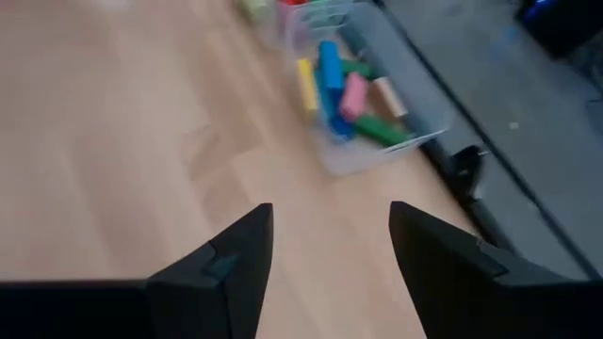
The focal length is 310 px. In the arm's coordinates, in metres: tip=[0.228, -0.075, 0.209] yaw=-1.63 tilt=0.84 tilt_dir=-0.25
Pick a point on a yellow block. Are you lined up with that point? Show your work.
Yellow block: at (304, 65)
Going straight down, the gripper lands at: (266, 284)
Gap right in the image ≈ 0.031 m
Gap up in the image ≈ 0.268 m
Image right, in the arm's axes = (cos(yaw), sin(yaw)) = (cos(-1.63), sin(-1.63)) = (-0.059, -0.998)
Image up, in the arm's axes = (-sin(yaw), cos(yaw)) = (0.998, -0.059)
Move = gap right × image right + gap up × image up = 0.031 × (-0.059, -0.998) + 0.268 × (0.998, -0.059) = (0.266, -0.047) m
New position = tip + move = (0.228, -0.075) + (0.266, -0.047) = (0.494, -0.122) m
Distance to move = √(0.266² + (-0.047)²) = 0.270 m
Lined up (within 0.02 m)? 0.270 ≥ 0.02, so no
